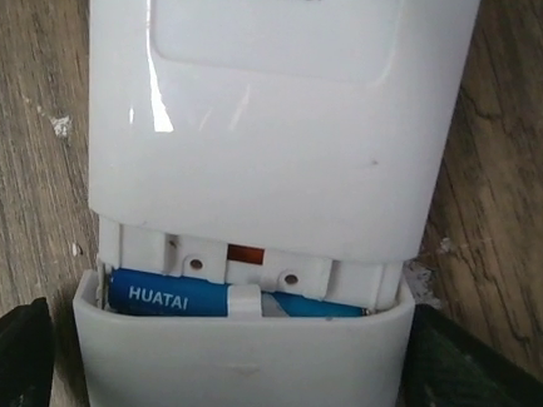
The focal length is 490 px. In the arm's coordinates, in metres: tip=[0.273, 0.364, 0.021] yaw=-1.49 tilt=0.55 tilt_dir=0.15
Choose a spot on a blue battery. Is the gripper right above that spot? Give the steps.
Blue battery: at (137, 293)
Spot straight below the gripper: (245, 335)
Error right in the image ≈ -0.017 m
Error up in the image ≈ 0.010 m
Image right, in the arm's axes = (cos(yaw), sin(yaw)) = (cos(-1.49), sin(-1.49)) = (0.081, -0.997)
Image up, in the arm's axes = (-sin(yaw), cos(yaw)) = (0.997, 0.081)
Move = error right · image right + error up · image up = -0.017 · (0.081, -0.997) + 0.010 · (0.997, 0.081) = (0.009, 0.018) m
Target = tip + move = (0.273, 0.364) + (0.009, 0.018) = (0.282, 0.382) m
Length of the move = √(0.009² + 0.018²) = 0.02012 m
Lined up (within 0.02 m)? 0.02012 ≥ 0.02, so no
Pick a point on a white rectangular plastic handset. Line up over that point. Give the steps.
White rectangular plastic handset: at (285, 3)
Spot straight below the gripper: (245, 335)
Error right in the image ≈ 0.006 m
Error up in the image ≈ 0.051 m
Image right, in the arm's axes = (cos(yaw), sin(yaw)) = (cos(-1.49), sin(-1.49)) = (0.081, -0.997)
Image up, in the arm's axes = (-sin(yaw), cos(yaw)) = (0.997, 0.081)
Move = error right · image right + error up · image up = 0.006 · (0.081, -0.997) + 0.051 · (0.997, 0.081) = (0.051, -0.002) m
Target = tip + move = (0.273, 0.364) + (0.051, -0.002) = (0.324, 0.362) m
Length of the move = √(0.051² + (-0.002)²) = 0.051 m
Lined up before moving (within 0.02 m)? 0.051 ≥ 0.02, so no
